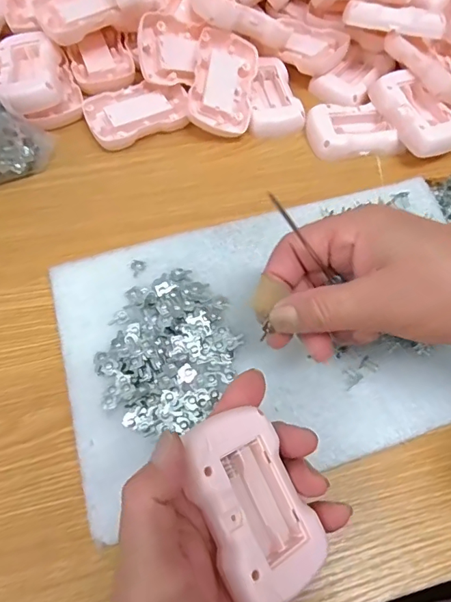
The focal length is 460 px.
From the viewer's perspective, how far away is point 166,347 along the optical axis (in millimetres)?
303

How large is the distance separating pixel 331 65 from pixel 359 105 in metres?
0.045

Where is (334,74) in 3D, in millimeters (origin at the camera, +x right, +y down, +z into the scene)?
(101, -210, 430)

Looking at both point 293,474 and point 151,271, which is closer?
point 293,474

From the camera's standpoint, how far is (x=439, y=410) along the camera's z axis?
30.3 cm

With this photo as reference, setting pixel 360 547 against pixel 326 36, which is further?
pixel 326 36

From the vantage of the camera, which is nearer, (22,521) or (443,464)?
(22,521)

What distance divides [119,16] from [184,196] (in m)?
0.173

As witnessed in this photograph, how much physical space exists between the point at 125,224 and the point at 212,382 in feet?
0.477

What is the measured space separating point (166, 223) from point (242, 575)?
24.5 cm

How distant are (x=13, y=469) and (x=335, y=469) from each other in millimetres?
199

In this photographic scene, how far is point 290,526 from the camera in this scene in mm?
232

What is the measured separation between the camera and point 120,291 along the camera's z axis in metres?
0.323

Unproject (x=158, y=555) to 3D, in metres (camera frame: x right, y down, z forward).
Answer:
(-0.026, 0.100, 0.181)

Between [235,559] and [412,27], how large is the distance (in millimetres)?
430

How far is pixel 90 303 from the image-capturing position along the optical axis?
0.317 meters

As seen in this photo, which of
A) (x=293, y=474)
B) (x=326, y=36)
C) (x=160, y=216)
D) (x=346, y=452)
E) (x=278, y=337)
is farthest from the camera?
(x=326, y=36)

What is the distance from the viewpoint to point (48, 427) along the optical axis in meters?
0.294

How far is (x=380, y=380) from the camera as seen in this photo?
1.001ft

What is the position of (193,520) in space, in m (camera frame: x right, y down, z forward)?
(-0.015, 0.102, 0.215)

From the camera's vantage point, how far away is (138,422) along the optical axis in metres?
0.282

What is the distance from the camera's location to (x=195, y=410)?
0.949 ft

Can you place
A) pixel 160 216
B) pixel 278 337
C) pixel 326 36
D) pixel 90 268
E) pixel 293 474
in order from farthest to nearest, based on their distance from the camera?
1. pixel 326 36
2. pixel 160 216
3. pixel 90 268
4. pixel 278 337
5. pixel 293 474
